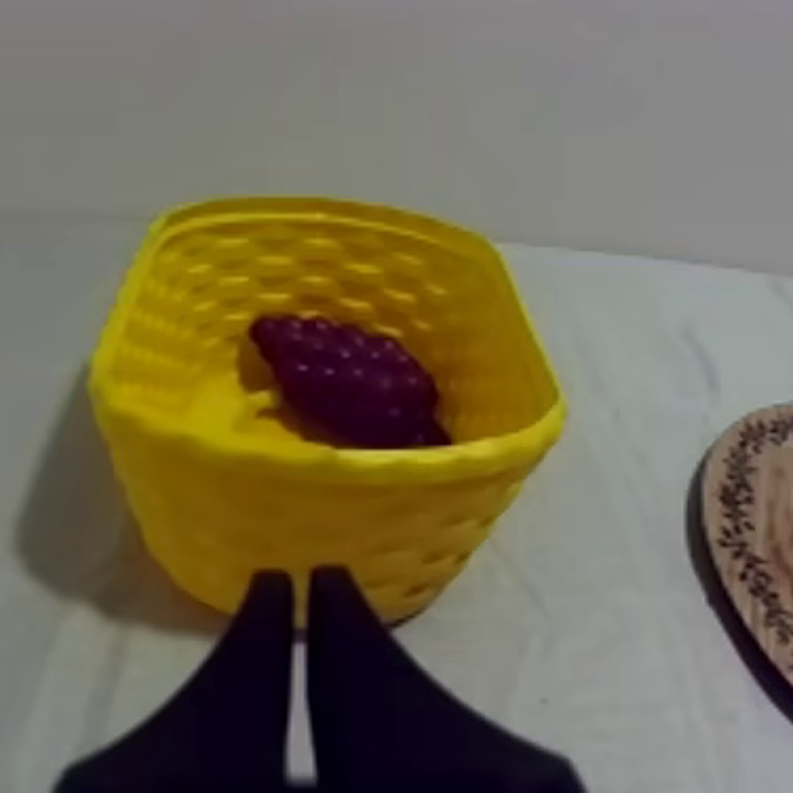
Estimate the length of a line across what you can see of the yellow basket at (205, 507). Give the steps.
Physical span ≈ 18.0 cm
Opposite edges: (90, 398), (564, 417)
Span in pixels = √((564 - 90)² + (417 - 398)²) = 474 px
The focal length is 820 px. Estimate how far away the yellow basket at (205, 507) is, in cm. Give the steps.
Depth = focal length × physical span / span in pixels = 820 × 18.0 / 474 = 31.1 cm
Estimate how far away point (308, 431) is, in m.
0.450
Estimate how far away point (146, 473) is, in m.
0.305
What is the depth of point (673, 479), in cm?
42.1
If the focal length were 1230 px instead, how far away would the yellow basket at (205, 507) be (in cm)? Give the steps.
Depth = focal length × physical span / span in pixels = 1230 × 18.0 / 474 = 46.7 cm
